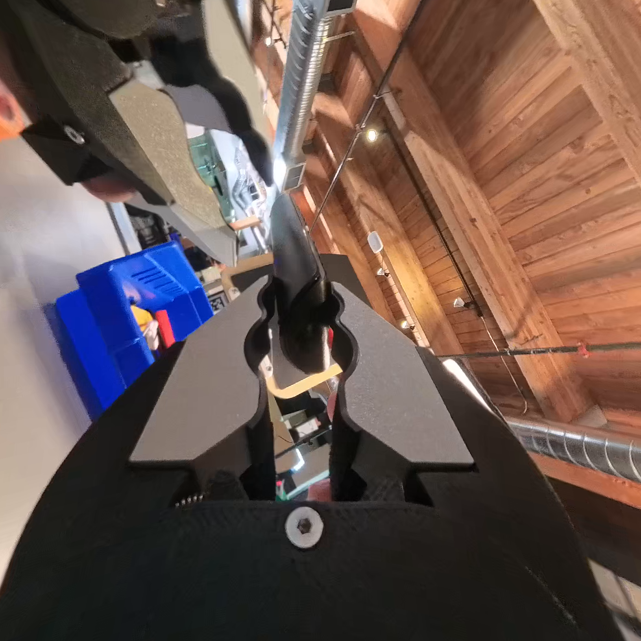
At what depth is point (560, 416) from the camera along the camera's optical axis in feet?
8.856

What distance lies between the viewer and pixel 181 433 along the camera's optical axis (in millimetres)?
68

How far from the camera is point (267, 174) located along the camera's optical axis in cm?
20.2

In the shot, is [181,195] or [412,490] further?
[181,195]

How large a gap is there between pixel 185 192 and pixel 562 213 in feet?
9.618

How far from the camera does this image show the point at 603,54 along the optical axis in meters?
1.540

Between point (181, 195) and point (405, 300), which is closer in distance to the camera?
point (181, 195)

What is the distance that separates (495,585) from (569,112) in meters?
2.874

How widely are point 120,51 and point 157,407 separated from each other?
12.2cm

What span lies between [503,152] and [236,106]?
3.047 metres

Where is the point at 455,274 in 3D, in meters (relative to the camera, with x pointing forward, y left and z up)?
(3.560, -1.473, 0.520)

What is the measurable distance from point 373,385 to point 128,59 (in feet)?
0.453

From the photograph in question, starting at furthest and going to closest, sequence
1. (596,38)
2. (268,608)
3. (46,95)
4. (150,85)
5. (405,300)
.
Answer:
(405,300) > (596,38) > (150,85) > (46,95) > (268,608)

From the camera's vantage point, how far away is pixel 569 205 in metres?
2.294

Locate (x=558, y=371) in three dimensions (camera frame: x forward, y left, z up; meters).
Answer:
(2.734, -1.947, -0.414)

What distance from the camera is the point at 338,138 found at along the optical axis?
3.975 meters

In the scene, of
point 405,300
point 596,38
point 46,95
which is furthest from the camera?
point 405,300

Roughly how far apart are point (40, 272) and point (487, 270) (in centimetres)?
299.1

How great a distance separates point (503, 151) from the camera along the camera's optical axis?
251.9cm

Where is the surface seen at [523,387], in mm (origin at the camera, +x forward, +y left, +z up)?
(3341, -2036, -663)

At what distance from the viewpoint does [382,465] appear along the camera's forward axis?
6.9 centimetres

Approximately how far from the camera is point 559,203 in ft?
7.675

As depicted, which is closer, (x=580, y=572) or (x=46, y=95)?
(x=580, y=572)
